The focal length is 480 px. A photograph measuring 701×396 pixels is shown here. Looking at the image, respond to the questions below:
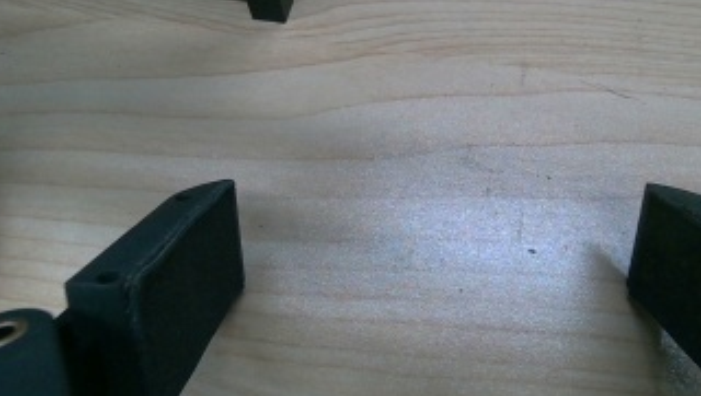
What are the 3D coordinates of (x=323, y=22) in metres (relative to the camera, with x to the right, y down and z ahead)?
(-0.010, -0.066, 0.177)

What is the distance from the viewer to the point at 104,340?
0.075 metres

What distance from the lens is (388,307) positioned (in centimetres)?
13.5

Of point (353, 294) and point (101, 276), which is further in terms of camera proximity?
point (353, 294)

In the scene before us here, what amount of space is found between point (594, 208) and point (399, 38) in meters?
0.090

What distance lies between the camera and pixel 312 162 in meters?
0.154

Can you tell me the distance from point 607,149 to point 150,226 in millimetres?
133

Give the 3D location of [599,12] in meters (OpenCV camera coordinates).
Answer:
(0.094, -0.070, 0.168)

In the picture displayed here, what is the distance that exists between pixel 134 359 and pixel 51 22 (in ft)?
0.541

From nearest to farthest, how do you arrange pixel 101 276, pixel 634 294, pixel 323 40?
pixel 101 276
pixel 634 294
pixel 323 40

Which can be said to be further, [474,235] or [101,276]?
[474,235]

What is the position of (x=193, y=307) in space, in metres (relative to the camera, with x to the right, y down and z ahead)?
(-0.028, 0.019, 0.089)

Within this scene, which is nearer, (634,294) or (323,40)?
(634,294)

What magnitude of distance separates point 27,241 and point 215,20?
9.7 cm

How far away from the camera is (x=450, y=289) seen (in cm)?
13.5

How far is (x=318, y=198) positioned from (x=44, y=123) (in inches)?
3.85

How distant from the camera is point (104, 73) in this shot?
17.4 cm

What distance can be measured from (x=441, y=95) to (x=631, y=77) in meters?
0.068

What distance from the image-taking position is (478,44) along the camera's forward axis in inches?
6.57

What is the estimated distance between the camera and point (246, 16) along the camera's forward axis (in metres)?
0.180

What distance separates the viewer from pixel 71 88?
0.567 ft

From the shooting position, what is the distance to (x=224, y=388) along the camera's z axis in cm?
13.1

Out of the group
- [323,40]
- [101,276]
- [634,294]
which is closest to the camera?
[101,276]
